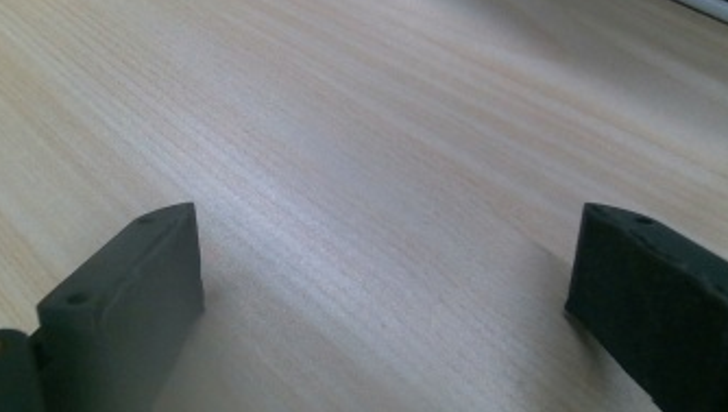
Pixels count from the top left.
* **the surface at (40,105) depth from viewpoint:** 12.4cm
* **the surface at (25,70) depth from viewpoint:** 13.0cm
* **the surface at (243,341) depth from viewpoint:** 9.7cm
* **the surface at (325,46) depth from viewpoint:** 13.8cm
